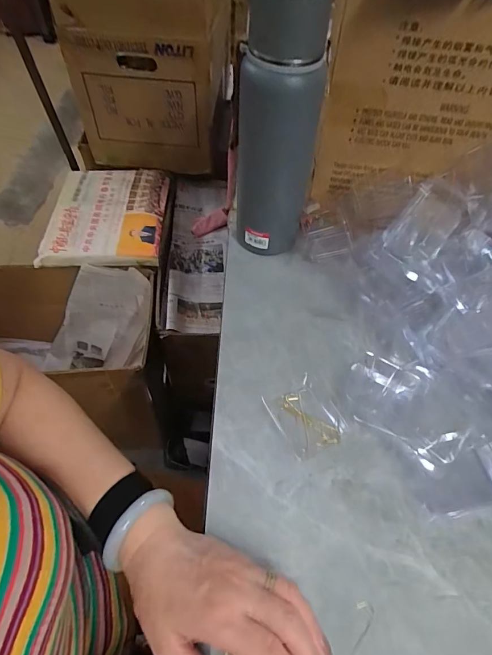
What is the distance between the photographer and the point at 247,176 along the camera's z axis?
555 mm

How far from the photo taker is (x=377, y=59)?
0.41m

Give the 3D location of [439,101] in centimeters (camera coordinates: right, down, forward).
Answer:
(21.2, -24.7, 42.6)

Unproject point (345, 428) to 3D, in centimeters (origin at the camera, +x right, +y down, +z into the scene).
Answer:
(9.9, 10.1, 38.0)

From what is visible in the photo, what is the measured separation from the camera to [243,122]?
0.46 meters

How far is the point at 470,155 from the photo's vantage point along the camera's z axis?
18.30 inches

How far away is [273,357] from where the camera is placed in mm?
433

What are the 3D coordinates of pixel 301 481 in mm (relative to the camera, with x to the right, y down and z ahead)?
(51, 142, 352)

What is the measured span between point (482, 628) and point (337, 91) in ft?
1.72

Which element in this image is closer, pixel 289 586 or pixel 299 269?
pixel 289 586

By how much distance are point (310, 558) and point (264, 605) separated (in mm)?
76

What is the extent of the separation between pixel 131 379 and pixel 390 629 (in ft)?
2.12

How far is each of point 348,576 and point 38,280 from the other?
97.4cm

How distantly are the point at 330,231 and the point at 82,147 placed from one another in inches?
39.41

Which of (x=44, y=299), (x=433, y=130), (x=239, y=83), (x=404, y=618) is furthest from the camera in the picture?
(x=44, y=299)

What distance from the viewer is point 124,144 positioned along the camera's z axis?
1.10 meters

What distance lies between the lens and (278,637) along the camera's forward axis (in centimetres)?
24.3

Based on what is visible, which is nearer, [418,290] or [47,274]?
[418,290]

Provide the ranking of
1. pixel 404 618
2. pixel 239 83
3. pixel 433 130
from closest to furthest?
pixel 404 618
pixel 239 83
pixel 433 130

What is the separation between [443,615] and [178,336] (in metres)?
0.67

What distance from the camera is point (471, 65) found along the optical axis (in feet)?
1.29

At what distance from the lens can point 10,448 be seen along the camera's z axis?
31.1 cm

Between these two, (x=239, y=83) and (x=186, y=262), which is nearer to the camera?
(x=239, y=83)
